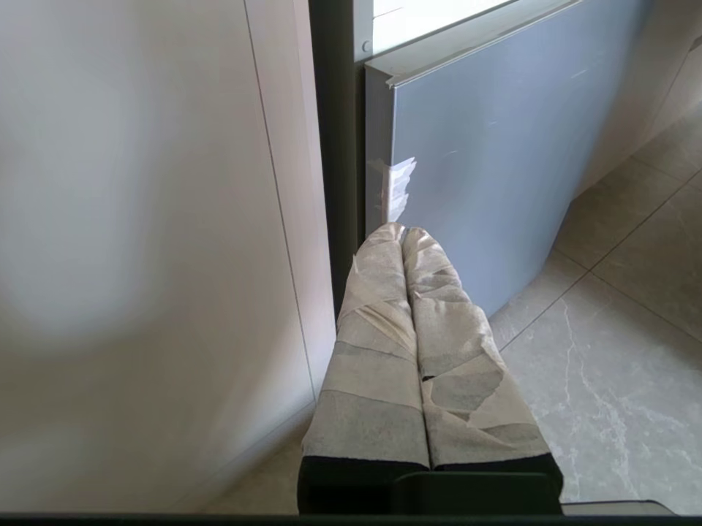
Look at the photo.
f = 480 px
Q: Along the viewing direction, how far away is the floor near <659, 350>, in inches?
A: 47.3
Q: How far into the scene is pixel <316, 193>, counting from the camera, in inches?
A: 24.8
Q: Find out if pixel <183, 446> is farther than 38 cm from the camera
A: Yes
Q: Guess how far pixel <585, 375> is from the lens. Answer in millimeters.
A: 1158
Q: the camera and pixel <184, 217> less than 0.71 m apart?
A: Yes
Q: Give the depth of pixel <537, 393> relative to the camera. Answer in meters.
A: 1.127
